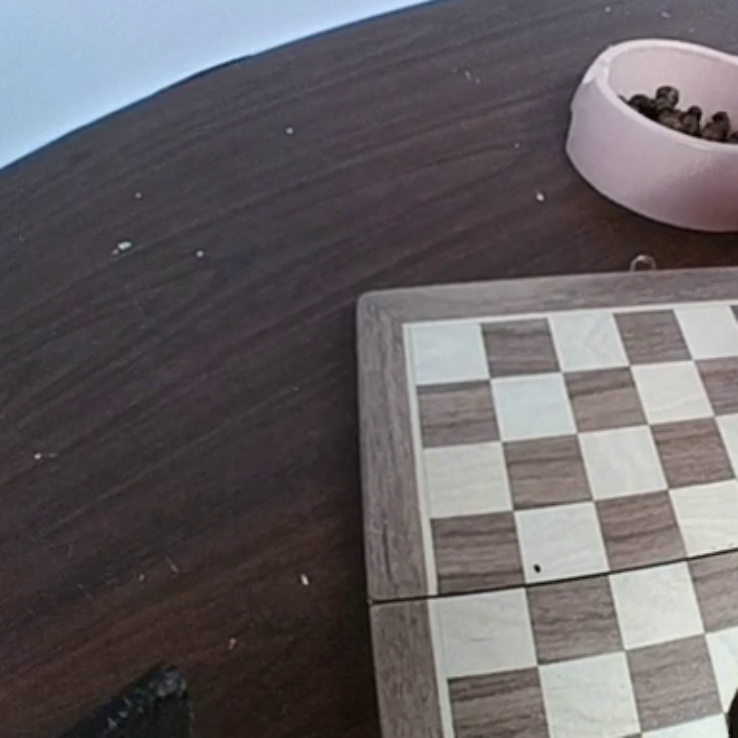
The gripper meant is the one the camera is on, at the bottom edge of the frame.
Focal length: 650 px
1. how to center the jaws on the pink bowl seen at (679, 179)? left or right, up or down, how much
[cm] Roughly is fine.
12 right / 5 up
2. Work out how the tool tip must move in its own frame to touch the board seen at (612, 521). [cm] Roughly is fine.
6 right / 6 down / 13 forward
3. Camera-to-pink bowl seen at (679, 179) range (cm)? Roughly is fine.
34
